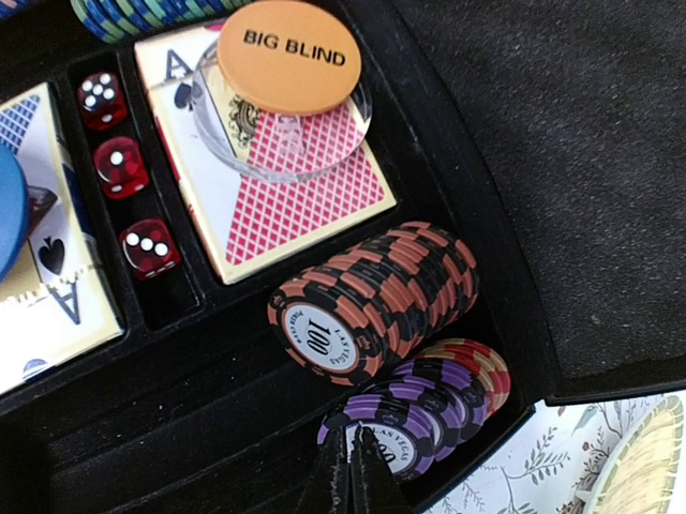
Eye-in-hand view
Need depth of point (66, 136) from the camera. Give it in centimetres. ~9 centimetres
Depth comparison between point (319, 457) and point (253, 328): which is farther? Point (253, 328)
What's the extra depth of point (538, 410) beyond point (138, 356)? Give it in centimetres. ~7 centimetres
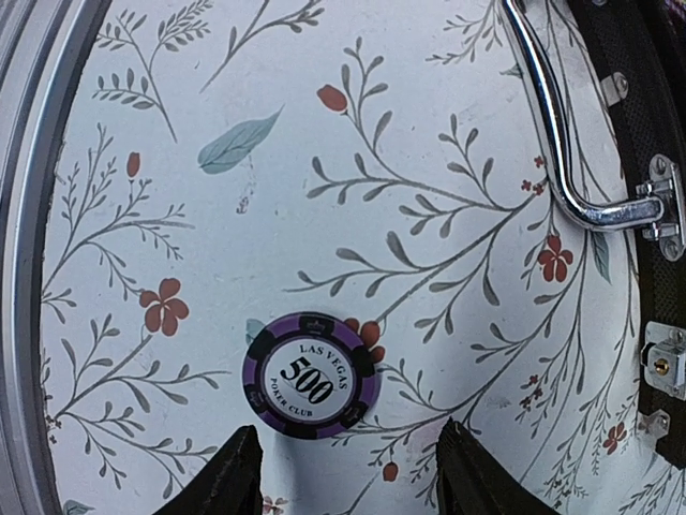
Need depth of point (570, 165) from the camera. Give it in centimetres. ~10 centimetres
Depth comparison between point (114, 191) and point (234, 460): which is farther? Point (114, 191)
